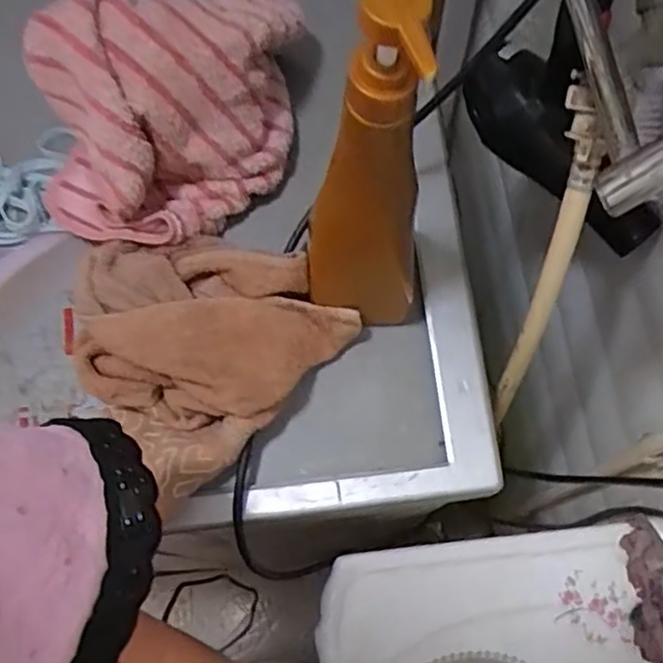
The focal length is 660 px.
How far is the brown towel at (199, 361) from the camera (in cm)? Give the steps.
Endpoints: (158, 508), (361, 319)
Real size ≈ 21.2 cm
Apparent size = √((361 − 158)² + (508 − 319)²) = 277 px
Distance = focal length × real size / apparent size = 660 × 21.2 / 277 = 50.5 cm
